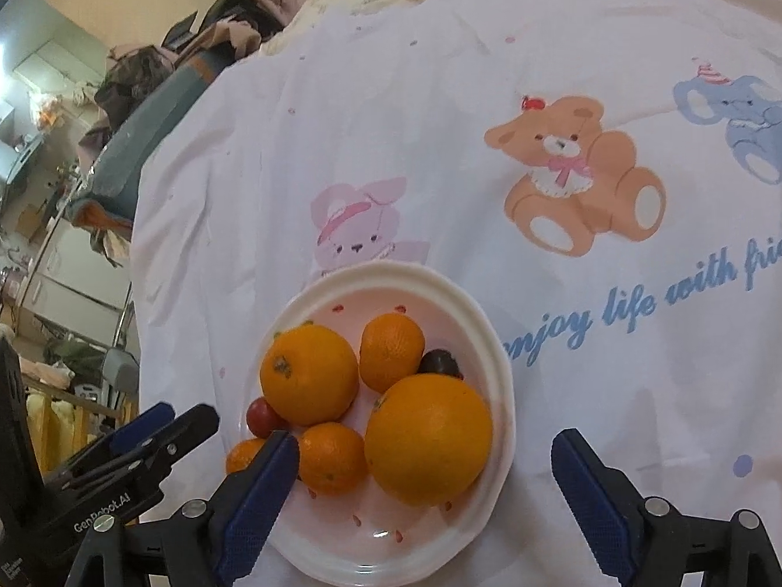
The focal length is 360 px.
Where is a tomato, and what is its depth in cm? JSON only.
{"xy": [263, 419], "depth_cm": 21.6}
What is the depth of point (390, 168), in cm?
27.6
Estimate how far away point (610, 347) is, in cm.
16.2
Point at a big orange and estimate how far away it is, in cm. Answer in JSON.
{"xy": [428, 435], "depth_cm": 14.2}
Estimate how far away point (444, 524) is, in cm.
16.3
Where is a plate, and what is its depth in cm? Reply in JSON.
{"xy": [356, 540], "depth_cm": 18.9}
